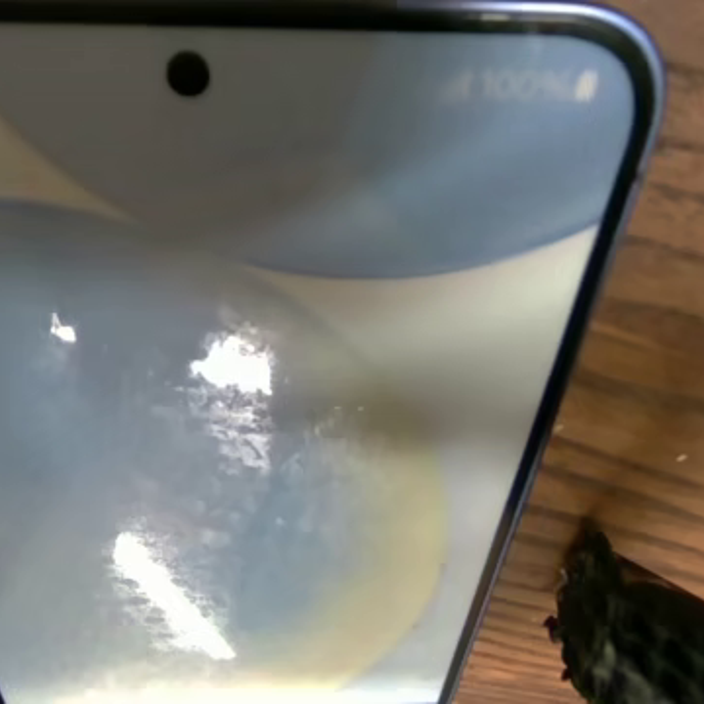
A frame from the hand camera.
how much do we translate the arm in the plane at right angles to the fingers to target the phone

left by 0.2 inches, then up by 2.2 inches

